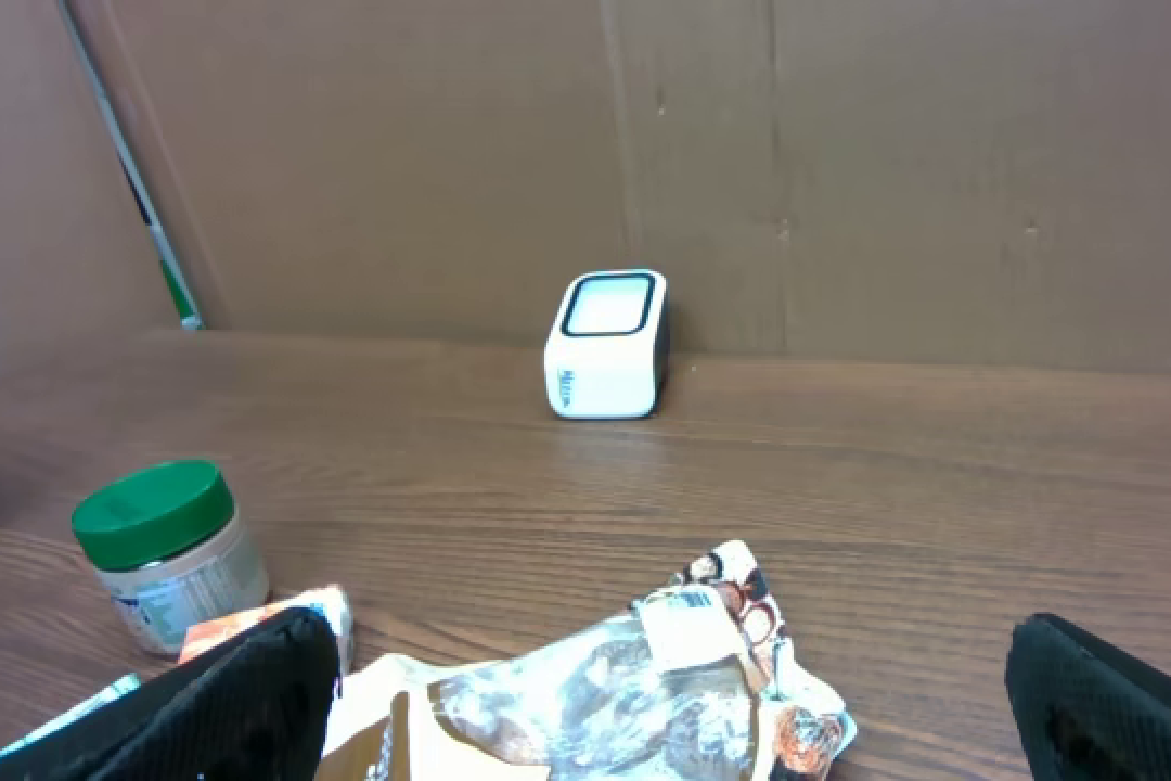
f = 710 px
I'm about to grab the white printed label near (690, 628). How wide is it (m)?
0.037 meters

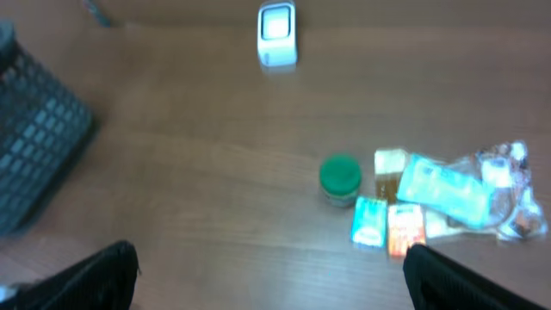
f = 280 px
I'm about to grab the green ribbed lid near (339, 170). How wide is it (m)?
0.064 meters

